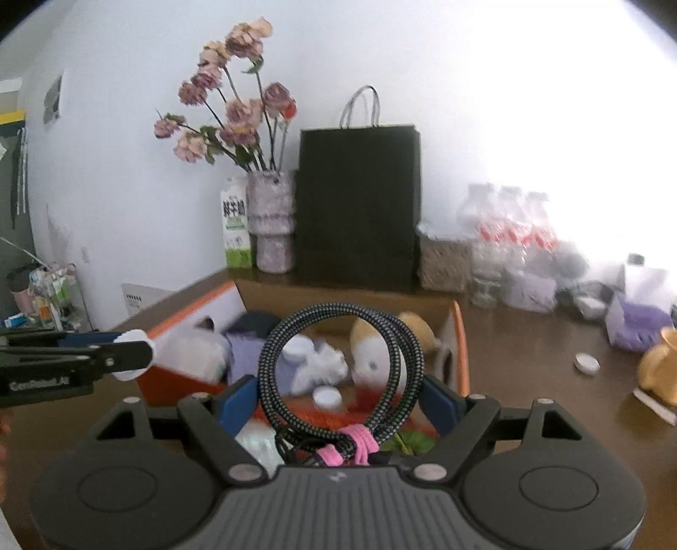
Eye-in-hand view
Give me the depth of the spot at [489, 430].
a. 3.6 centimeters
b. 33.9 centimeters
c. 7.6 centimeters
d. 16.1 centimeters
c

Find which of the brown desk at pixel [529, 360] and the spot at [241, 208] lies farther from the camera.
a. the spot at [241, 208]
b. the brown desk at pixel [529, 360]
a

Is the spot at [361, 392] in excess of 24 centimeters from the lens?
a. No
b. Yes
b

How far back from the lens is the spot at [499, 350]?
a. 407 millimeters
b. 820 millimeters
a

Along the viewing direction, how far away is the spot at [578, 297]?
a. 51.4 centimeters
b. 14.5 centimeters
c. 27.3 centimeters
a

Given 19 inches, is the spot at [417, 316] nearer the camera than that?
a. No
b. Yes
b

